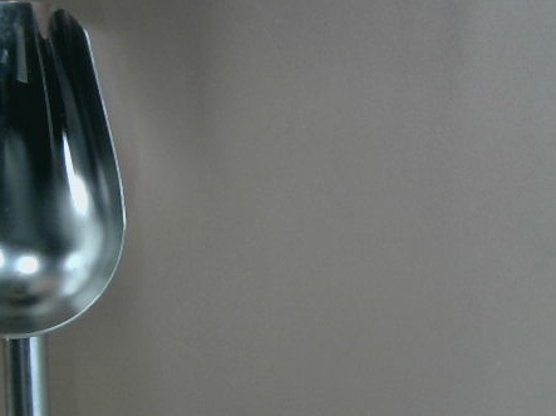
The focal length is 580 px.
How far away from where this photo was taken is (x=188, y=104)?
0.928ft

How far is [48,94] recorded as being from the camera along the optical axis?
0.261 meters

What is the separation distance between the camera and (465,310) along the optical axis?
12.64 inches

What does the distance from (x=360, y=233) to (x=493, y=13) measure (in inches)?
5.04

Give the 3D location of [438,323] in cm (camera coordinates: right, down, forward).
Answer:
(9.0, 6.5, 32.2)

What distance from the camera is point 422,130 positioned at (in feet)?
0.960

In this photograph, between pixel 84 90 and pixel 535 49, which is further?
pixel 535 49

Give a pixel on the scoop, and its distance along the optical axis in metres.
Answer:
(11, 211), 0.262 metres

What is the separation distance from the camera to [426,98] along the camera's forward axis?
0.288 metres

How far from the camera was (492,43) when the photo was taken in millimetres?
283

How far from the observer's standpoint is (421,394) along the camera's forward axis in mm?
334

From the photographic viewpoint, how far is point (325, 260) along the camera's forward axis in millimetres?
308

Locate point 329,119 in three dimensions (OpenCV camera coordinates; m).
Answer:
(0.026, -0.044, 0.288)

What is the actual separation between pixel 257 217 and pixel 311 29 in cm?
9.7

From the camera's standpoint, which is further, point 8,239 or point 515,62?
point 515,62

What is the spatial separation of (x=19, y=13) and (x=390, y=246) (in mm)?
211

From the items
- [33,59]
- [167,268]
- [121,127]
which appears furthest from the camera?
[167,268]

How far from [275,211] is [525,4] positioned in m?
0.160
